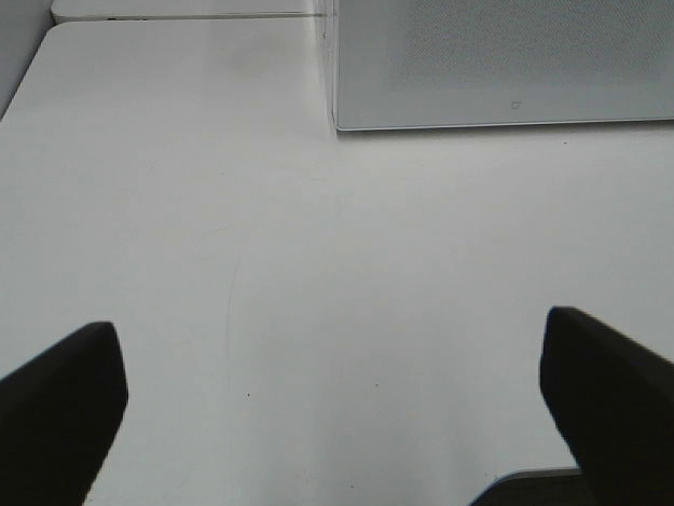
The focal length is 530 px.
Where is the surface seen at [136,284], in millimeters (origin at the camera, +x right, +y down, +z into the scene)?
(-166, 26, 443)

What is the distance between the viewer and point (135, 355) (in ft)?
1.325

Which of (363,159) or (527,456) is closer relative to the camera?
(527,456)

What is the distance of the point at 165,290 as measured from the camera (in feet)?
1.441

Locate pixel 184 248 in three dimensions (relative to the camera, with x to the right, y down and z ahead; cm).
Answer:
(-13.3, -0.4, 46.6)

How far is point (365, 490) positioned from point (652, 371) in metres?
0.290

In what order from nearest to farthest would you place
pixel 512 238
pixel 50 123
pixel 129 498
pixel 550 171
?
1. pixel 129 498
2. pixel 512 238
3. pixel 550 171
4. pixel 50 123

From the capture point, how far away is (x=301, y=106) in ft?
1.942

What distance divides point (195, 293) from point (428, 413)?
20.4cm

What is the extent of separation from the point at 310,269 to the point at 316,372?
0.094 m

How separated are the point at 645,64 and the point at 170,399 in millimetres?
513

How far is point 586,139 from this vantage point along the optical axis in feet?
1.825

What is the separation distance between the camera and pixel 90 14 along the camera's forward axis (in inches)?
27.92

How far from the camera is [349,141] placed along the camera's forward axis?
21.83 inches

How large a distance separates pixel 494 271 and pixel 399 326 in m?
0.100

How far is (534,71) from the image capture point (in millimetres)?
504

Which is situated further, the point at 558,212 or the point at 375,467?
the point at 558,212

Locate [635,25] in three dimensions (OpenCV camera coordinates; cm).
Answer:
(26.6, -20.3, 47.1)

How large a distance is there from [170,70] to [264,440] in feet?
1.520

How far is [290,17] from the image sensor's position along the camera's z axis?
713 mm

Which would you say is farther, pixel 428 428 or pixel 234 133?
pixel 234 133

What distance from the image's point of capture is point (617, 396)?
0.096 metres

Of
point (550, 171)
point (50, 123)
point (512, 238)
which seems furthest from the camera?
point (50, 123)
